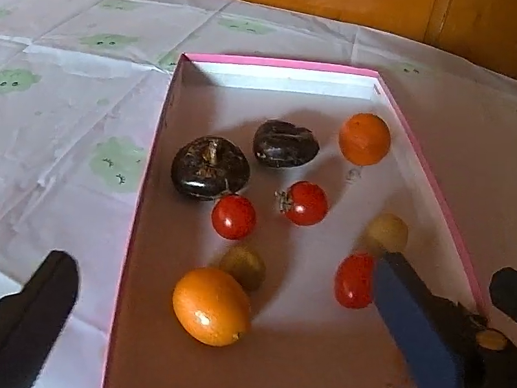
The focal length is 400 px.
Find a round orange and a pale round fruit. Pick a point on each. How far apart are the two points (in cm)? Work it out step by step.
Round orange: pixel (211, 306), depth: about 16.6 cm
Pale round fruit: pixel (240, 262), depth: about 19.8 cm
Offset in the image plane: about 1.7 cm
Depth offset = 19.8 - 16.6 = 3.2 cm
Distance = sqrt(offset in the image plane^2 + depth offset^2) = sqrt(1.7^2 + 3.2^2) = 3.6 cm
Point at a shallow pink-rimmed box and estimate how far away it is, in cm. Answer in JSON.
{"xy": [316, 366], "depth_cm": 17.1}
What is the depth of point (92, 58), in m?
0.395
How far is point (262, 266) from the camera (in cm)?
20.3
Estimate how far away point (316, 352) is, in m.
0.177
